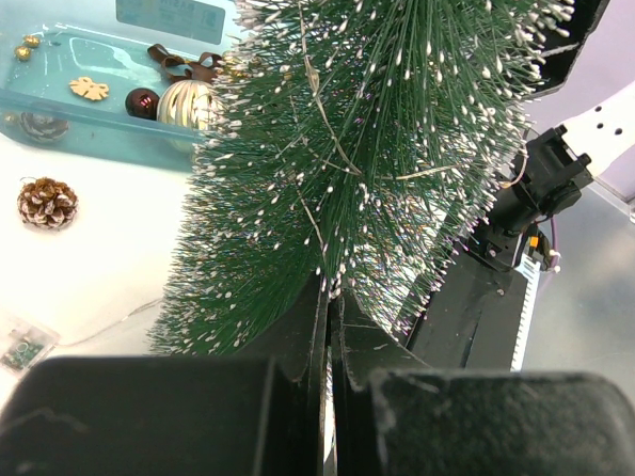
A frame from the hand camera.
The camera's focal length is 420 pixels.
So which is further, pixel [622, 81] or pixel [47, 86]? Pixel [622, 81]
Tell me if pixel [161, 117] is nearer to the camera than 30cm. Answer yes or no. No
How far is pixel [161, 117] from pixel [617, 4]? (in centimetres) Approximately 68.8cm
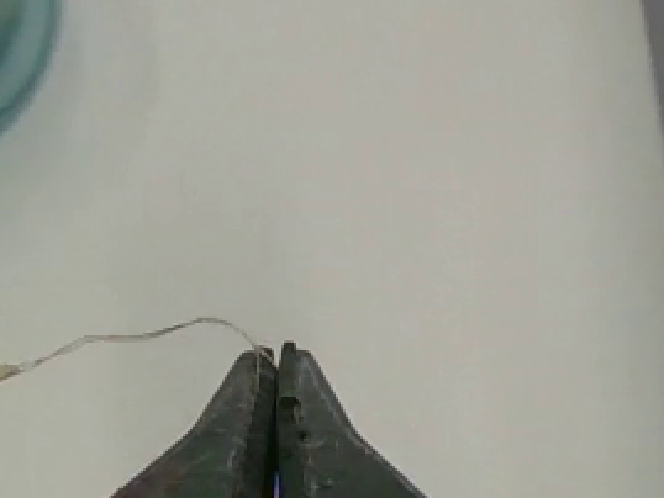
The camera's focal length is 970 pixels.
So which is further, pixel [87, 403] or pixel [349, 146]? Pixel [349, 146]
Tell me if pixel [480, 146] is nearer to the camera than 100cm. Answer yes or no. Yes
How far is pixel [253, 85] from pixel [398, 218]? (in centimetres) Approximately 10.3cm
